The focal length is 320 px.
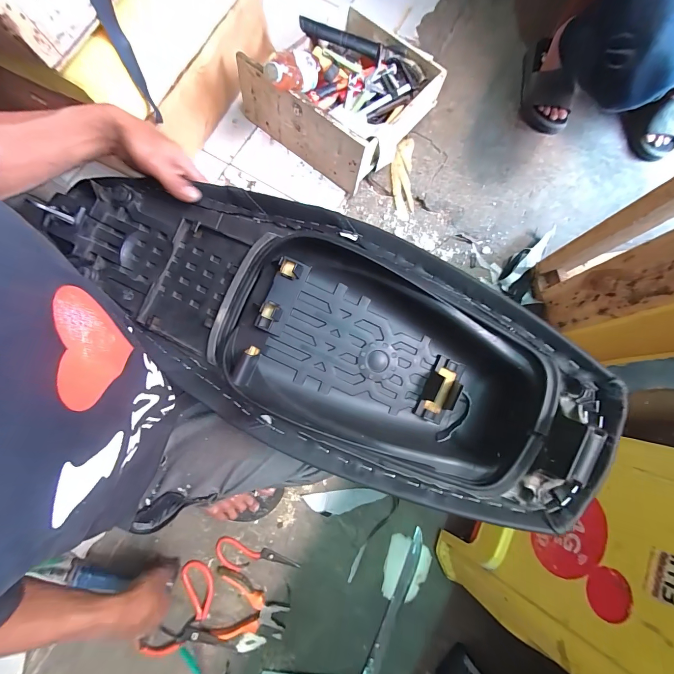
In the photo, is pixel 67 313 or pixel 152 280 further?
pixel 152 280

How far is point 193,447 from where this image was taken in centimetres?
43.9

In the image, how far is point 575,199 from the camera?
0.867 metres

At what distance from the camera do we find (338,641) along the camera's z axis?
613 mm

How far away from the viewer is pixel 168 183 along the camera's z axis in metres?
0.406

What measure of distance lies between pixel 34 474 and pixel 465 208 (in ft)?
3.035

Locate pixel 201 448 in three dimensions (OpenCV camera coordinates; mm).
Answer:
(-183, 151, 437)

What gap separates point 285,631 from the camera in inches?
24.74

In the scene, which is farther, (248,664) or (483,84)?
(483,84)

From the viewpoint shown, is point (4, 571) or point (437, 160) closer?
point (4, 571)

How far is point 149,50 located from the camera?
77.4 centimetres

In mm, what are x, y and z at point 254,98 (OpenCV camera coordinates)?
(-192, -555, 753)

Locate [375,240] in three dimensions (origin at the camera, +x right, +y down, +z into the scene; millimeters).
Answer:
(44, -110, 369)

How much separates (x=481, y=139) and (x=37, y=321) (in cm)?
101.5

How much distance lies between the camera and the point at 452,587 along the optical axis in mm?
637

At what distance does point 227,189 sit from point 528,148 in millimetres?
868

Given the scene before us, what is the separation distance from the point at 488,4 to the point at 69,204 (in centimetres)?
132.6

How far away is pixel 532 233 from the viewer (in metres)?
0.811

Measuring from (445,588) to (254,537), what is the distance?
39.3 cm

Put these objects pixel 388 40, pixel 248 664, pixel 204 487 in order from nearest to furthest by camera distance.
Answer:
pixel 204 487 → pixel 248 664 → pixel 388 40

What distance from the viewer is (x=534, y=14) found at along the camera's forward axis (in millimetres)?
984

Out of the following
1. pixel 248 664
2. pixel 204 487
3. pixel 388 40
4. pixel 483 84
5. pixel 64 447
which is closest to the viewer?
pixel 64 447

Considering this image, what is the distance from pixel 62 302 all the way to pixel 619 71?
3.007ft
